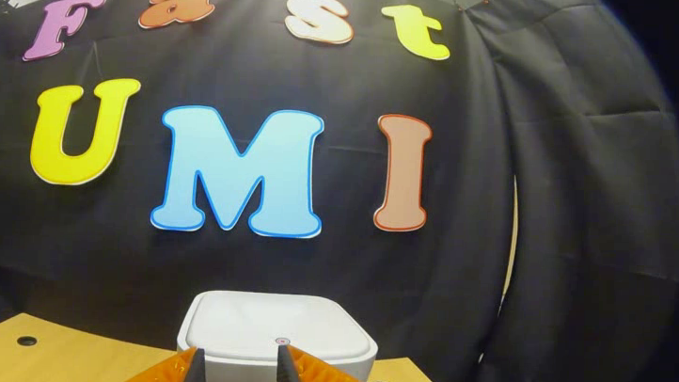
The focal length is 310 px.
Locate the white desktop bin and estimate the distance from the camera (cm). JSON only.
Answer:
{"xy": [276, 321], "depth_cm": 29.2}

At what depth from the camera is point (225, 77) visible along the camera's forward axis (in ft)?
1.93

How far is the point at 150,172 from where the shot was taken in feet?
1.70

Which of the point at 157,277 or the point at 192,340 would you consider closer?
the point at 192,340

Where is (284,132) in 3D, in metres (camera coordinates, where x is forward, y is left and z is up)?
(0.593, 0.106, 0.137)

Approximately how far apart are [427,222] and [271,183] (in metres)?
0.39

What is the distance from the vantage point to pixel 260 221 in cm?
55.7

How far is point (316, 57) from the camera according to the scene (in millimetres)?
659

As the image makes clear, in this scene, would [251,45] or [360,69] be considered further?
[360,69]

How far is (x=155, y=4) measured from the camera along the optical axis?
0.58 m

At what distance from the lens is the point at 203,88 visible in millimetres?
572

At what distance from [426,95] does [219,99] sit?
50.8 cm

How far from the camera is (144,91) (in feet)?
1.75

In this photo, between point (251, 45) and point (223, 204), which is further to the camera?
point (251, 45)

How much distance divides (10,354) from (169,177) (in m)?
0.60

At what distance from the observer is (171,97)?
54.9 centimetres

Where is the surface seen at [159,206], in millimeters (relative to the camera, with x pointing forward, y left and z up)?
(514, 354, -30)

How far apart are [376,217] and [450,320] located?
399 mm
